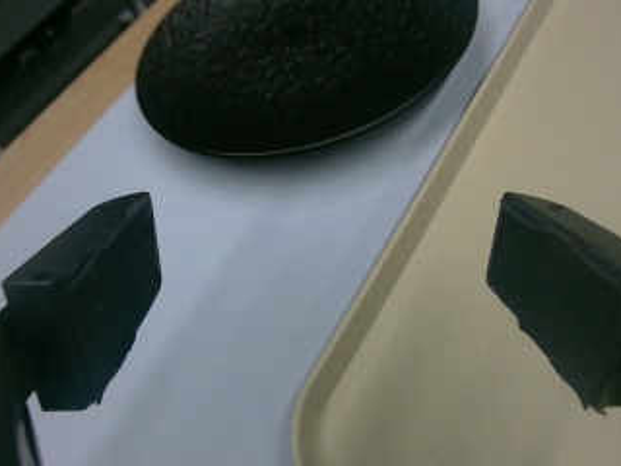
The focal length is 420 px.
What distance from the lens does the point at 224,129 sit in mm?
229

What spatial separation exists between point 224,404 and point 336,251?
8.2cm

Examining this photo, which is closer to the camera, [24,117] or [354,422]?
[354,422]

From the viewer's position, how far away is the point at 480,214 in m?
0.190

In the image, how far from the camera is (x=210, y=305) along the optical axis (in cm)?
19.7

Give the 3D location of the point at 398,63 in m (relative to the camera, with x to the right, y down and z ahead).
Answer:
(0.048, -0.093, 0.233)

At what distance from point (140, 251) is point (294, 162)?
154 millimetres

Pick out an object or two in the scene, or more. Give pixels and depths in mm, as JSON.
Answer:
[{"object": "dome", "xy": [303, 66], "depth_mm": 256}]

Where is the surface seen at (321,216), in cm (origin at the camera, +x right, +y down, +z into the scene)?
(0.5, -0.8, 21.0)

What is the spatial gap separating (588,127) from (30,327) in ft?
0.772

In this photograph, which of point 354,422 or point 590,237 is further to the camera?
point 354,422

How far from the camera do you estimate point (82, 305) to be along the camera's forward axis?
0.068 meters

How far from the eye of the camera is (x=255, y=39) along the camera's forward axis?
280 millimetres

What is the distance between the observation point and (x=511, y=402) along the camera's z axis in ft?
0.486

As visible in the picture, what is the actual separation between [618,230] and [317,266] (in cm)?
12.5

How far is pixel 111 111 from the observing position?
0.980ft

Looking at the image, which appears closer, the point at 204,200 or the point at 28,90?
the point at 204,200

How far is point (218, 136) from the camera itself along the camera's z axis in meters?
0.224
